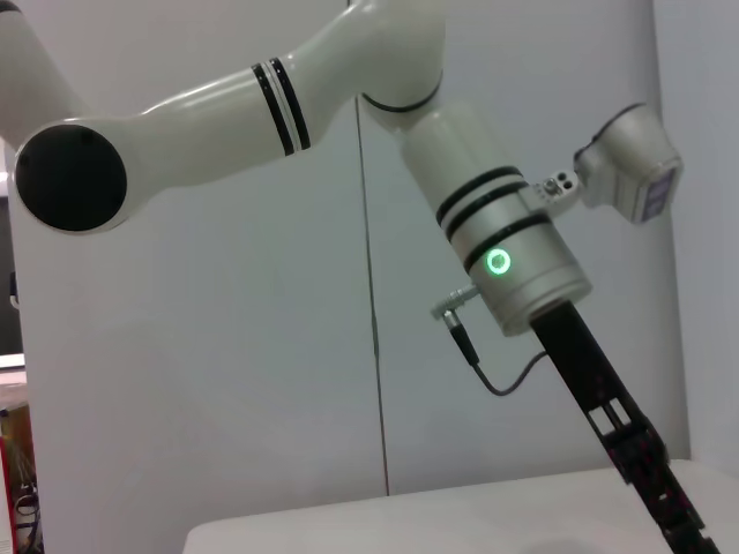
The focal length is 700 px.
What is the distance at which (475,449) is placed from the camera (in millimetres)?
850

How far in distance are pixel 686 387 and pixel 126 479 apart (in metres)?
0.673

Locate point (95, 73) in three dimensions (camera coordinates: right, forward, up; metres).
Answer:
(-0.305, 0.764, 0.223)

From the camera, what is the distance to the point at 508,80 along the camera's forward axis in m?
0.823

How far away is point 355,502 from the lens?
815 mm

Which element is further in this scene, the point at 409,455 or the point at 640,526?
the point at 409,455

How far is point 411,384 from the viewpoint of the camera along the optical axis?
83.4 cm

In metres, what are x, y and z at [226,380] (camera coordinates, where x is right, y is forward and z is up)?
(-0.173, 0.805, -0.117)

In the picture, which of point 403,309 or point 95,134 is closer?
point 95,134

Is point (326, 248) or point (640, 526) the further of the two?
point (326, 248)

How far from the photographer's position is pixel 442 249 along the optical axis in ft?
2.710

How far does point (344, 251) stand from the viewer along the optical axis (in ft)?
2.662

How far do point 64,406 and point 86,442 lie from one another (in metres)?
0.047

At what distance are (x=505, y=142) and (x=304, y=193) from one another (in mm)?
245

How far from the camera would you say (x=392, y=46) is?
42.1 cm

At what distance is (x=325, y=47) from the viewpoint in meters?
0.420

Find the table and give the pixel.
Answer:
[462,519]

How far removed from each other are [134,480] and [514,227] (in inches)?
22.33
